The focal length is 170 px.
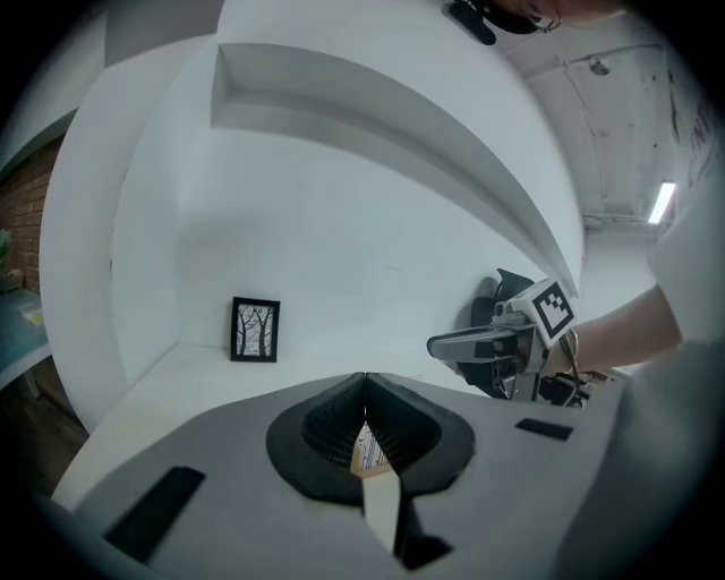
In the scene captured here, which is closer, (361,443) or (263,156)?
(361,443)

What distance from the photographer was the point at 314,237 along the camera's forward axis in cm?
40.4

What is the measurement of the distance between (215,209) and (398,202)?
0.481 metres

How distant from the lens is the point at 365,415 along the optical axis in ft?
0.321

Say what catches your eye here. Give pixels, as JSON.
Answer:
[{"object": "card", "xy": [370, 450]}]

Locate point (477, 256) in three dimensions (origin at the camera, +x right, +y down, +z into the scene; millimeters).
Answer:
(479, -139, 644)

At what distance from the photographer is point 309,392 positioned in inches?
2.99

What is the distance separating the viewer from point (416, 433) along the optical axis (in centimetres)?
6.3

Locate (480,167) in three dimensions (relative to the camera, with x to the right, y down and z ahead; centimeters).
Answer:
(42.6, -44.8, 47.6)

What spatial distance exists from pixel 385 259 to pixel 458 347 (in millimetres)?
343

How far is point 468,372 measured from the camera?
0.666ft

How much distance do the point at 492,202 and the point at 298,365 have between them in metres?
1.004

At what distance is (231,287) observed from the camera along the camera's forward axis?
347 millimetres

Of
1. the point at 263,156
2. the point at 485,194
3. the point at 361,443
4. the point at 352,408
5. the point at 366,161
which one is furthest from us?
the point at 485,194

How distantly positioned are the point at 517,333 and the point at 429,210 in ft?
1.579

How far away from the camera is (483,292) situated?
0.699 meters

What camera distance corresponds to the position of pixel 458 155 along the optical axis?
463mm

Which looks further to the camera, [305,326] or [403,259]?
[403,259]
